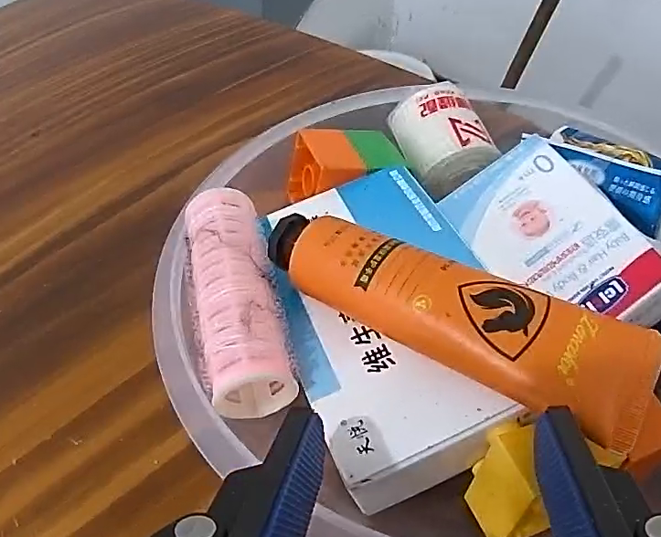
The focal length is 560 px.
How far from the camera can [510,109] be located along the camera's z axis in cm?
24.6

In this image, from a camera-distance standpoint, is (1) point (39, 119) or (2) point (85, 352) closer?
(2) point (85, 352)

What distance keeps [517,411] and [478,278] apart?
35 mm

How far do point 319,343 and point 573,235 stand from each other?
0.265 feet

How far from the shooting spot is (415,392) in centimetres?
14.0

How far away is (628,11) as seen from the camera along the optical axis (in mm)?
914

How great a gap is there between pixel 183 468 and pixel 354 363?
0.067 metres

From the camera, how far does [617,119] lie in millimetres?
1067

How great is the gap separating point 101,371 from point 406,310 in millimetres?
122

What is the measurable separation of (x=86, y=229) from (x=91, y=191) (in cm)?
3.1

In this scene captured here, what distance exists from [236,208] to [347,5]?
1325 mm

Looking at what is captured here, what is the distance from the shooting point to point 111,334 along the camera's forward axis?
0.678ft

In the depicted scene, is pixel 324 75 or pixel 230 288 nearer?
pixel 230 288

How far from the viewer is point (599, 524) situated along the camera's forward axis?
71mm

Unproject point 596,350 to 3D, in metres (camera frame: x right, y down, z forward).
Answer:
(0.062, 0.019, 0.121)

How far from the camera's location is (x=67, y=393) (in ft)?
0.616

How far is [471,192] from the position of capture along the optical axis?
183 mm

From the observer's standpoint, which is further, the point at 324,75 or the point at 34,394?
the point at 324,75

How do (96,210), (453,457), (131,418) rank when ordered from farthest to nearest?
(96,210)
(131,418)
(453,457)

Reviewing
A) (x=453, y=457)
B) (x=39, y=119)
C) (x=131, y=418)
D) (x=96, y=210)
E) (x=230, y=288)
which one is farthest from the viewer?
(x=39, y=119)

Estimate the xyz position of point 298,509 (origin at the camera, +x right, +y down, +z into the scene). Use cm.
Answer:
(-0.7, 4.2, 9.2)

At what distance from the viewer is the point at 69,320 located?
8.39 inches

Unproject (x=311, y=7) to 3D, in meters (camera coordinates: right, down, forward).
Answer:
(-0.065, -0.634, 1.269)
